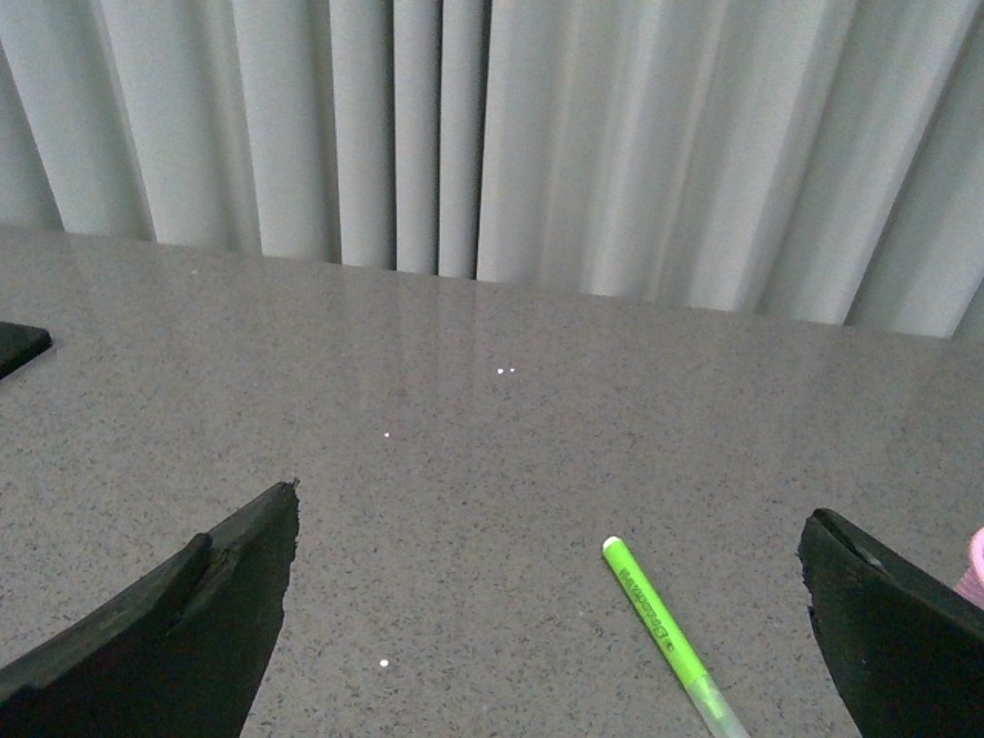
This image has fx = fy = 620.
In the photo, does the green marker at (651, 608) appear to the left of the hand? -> No
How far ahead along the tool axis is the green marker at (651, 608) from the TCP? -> About 15.5 centimeters.
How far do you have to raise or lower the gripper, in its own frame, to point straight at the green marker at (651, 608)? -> Down 21.4 centimeters.
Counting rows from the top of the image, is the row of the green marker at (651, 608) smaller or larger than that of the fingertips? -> Larger.
